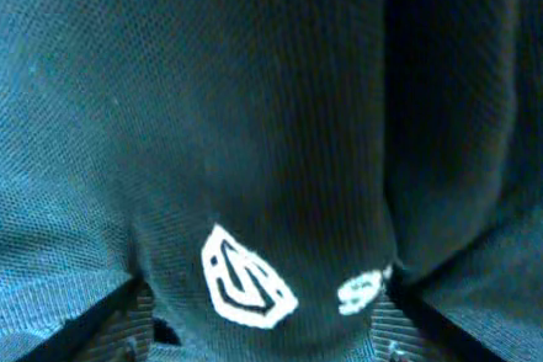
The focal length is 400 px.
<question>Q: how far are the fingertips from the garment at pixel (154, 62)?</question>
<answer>The gap between the jaw tips and the garment at pixel (154, 62) is about 6.0 cm.</answer>
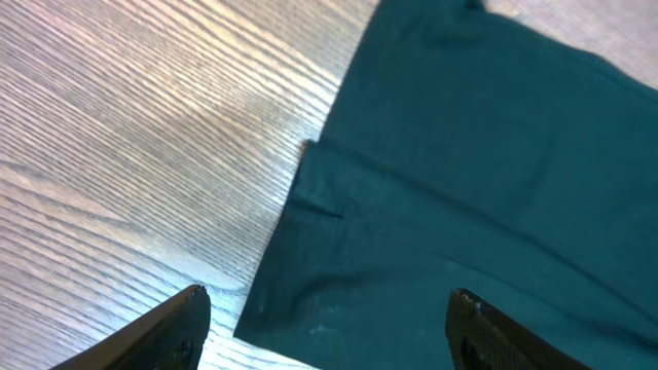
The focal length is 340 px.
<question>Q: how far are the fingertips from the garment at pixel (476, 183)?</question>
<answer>The gap between the jaw tips and the garment at pixel (476, 183) is about 20.1 cm.</answer>
